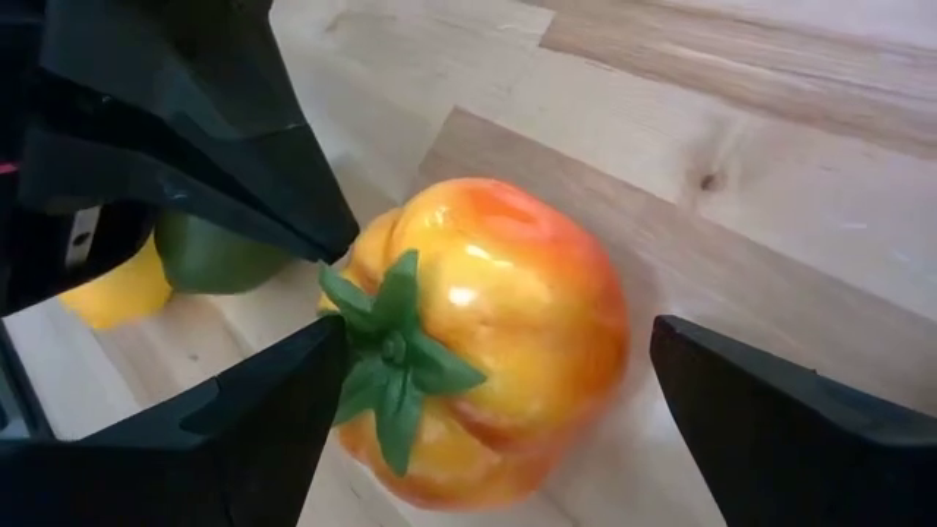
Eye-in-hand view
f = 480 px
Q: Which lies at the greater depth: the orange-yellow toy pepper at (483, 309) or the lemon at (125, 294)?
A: the lemon
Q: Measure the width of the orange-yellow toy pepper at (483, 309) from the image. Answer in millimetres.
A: 67 millimetres
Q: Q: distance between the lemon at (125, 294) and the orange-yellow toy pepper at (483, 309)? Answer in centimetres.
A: 19.7 centimetres
